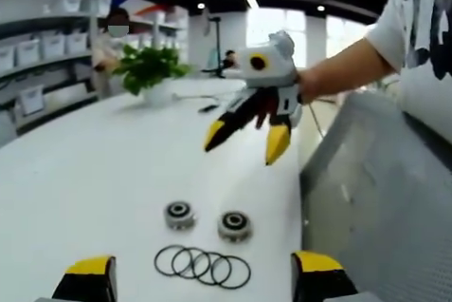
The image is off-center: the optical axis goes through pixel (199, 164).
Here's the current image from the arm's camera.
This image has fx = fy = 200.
With the camera at the origin and axes x right, y down, z forward, what are the coordinates of the potted plant in m?
-0.223, -0.415, 0.785
Determine the 3D coordinates of the small metal wheel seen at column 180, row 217 in the camera frame, defined as x right, y down, z forward, and express them in m.
-0.026, 0.069, 0.252
